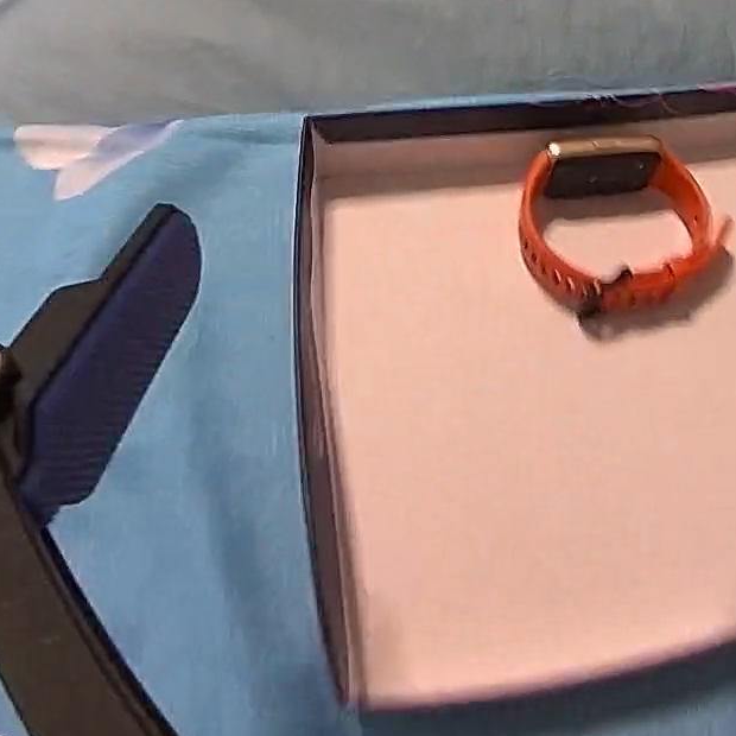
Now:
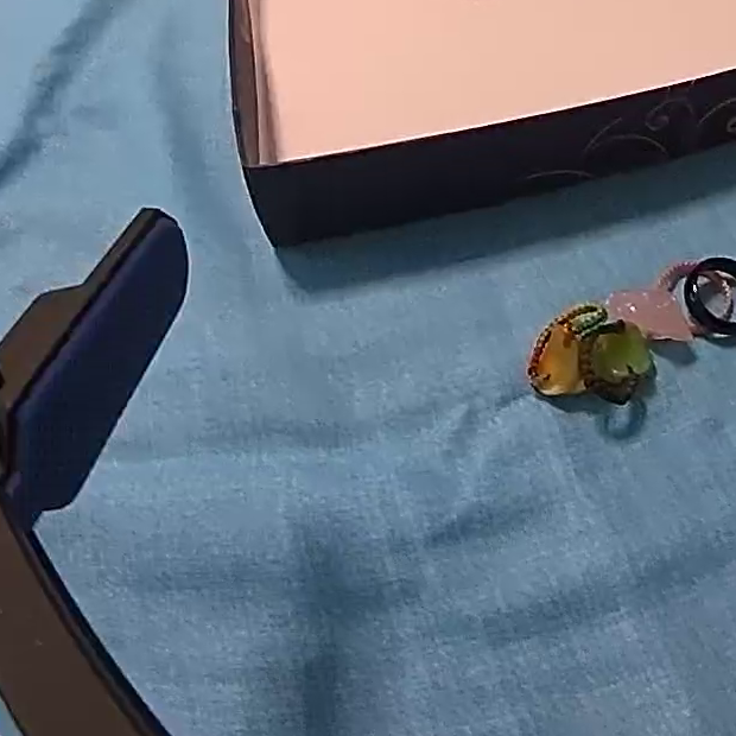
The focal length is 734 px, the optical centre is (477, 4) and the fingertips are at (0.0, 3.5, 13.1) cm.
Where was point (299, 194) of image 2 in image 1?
[403, 714]
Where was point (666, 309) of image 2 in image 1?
out of view
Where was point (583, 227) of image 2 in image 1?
[690, 693]
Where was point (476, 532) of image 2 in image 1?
out of view
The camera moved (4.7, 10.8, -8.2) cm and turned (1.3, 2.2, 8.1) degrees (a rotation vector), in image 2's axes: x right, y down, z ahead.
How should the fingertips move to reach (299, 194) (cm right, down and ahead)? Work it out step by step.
In image 1: (403, 714)
Lens distortion: too large to triangulate
Depth by eye ≈ 18.1 cm
Right of the camera ≈ -4.6 cm
Down from the camera ≈ 4.9 cm
From the fingertips = (right, down, depth) - fingertips = (-4.6, 4.9, 18.1) - (0.0, 3.5, 13.1) = (-4.6, 1.4, 5.0) cm
Between the fingers? no
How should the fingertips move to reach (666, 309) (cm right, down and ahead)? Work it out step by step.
In image 1: out of view, so can't triangulate
Depth by eye ≈ 16.4 cm
Right of the camera ≈ 4.6 cm
Down from the camera ≈ 7.5 cm
From the fingertips = (right, down, depth) - fingertips = (4.6, 7.5, 16.4) - (0.0, 3.5, 13.1) = (4.6, 4.0, 3.3) cm
Between the fingers? no
